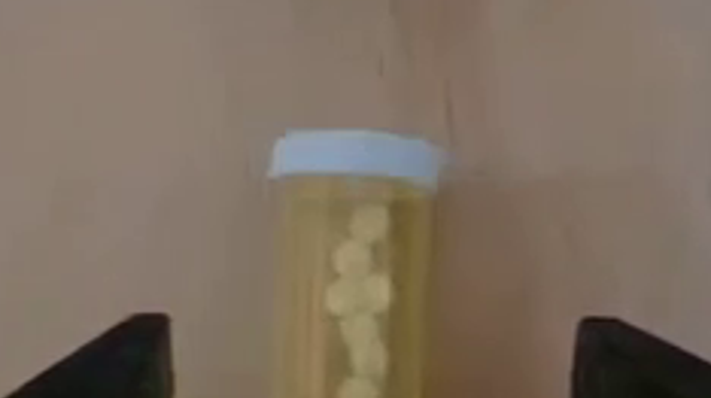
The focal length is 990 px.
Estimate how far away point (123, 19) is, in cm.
18.4
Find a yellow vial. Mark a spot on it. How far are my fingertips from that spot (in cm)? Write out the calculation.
Where the fingertips would meet: pixel (388, 368), depth ≈ 11.0 cm
Yellow vial: pixel (357, 177), depth ≈ 15.5 cm
Ahead = object depth − fingertip depth = 15.5 − 11.0 = 4.5 cm
Right of the fingertips ≈ -0.1 cm
Down from the fingertips ≈ -2.2 cm
Straight-line distance = √(ahead² + right² + down²) = √(4.5² + (-0.1)² + (-2.2)²) = 5.0 cm
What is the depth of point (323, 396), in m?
0.157
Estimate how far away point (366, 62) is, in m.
0.175
